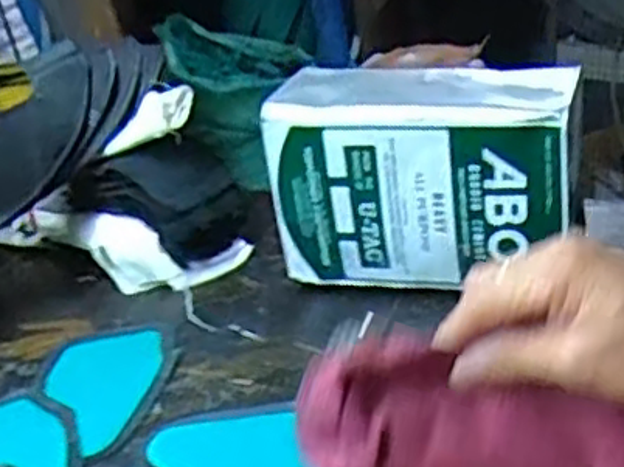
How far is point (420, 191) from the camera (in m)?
0.66
